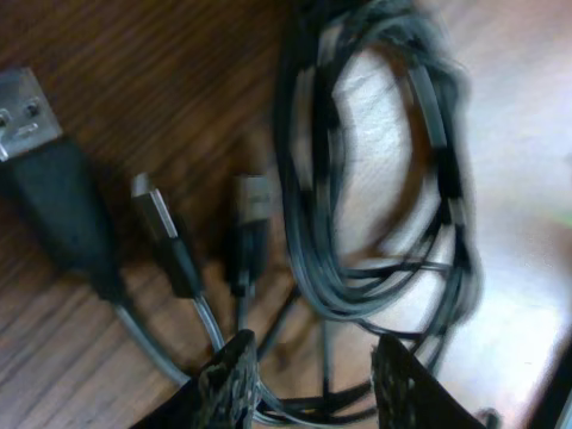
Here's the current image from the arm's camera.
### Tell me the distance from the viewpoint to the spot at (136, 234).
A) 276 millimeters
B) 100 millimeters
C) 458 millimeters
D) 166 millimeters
B

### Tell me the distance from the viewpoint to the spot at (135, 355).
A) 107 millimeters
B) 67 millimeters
A

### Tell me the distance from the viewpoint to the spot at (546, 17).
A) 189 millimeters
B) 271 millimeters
A

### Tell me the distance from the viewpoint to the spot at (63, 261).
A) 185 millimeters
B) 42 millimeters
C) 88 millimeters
C

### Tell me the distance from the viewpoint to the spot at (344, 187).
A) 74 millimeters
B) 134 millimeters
B

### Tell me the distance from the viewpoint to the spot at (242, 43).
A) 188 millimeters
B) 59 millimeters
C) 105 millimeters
C

